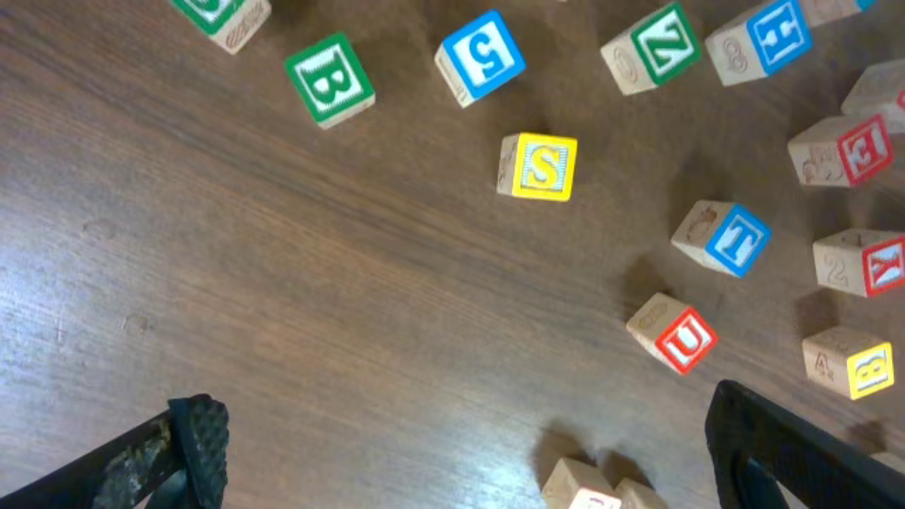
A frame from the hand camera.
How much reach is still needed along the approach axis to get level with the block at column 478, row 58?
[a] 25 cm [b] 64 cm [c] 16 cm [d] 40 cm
c
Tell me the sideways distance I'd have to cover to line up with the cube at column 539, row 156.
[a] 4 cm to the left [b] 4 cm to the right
b
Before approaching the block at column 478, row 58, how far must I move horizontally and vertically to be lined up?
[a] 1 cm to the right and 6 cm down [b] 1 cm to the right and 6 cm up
b
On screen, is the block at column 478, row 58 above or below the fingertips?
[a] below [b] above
b
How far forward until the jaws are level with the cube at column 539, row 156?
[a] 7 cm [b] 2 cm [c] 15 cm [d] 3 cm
c
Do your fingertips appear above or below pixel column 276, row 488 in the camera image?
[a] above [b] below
a
